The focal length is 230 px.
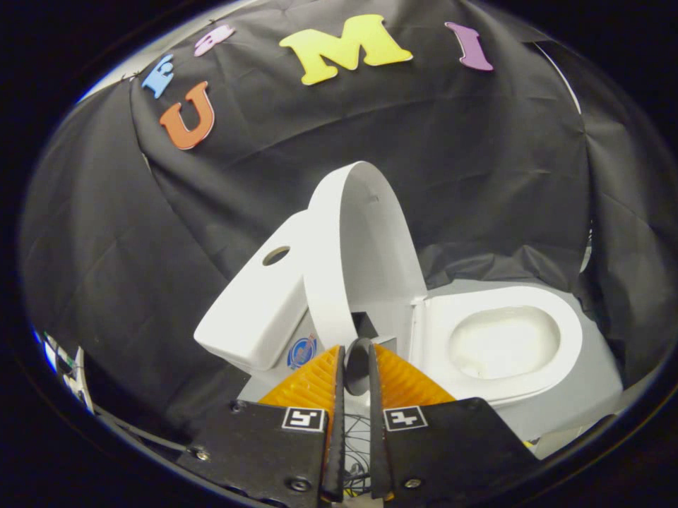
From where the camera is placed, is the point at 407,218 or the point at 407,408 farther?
the point at 407,218

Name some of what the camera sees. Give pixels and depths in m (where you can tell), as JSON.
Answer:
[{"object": "toilet lid", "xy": [363, 247]}, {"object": "wall cloth", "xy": [502, 162], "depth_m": 0.704}]

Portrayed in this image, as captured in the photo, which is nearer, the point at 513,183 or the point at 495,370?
the point at 495,370

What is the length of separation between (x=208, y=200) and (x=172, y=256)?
349 mm

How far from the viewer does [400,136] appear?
2.353ft

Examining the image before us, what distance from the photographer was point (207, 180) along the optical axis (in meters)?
0.838

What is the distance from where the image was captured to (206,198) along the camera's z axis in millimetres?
887

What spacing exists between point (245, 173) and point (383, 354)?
0.949 meters

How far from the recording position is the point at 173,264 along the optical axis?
0.860 meters

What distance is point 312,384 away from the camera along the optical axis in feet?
0.309

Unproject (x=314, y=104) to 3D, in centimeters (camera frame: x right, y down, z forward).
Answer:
(-10.4, -61.9, 64.2)

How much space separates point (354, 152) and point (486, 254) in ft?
2.848

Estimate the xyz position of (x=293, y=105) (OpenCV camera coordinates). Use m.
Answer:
(-0.184, -0.623, 0.647)

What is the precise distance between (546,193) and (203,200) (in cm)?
156.3

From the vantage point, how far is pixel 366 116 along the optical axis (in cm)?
67.3

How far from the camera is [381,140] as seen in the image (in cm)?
73.9

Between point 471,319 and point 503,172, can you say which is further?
point 503,172

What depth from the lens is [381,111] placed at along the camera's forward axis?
0.653m
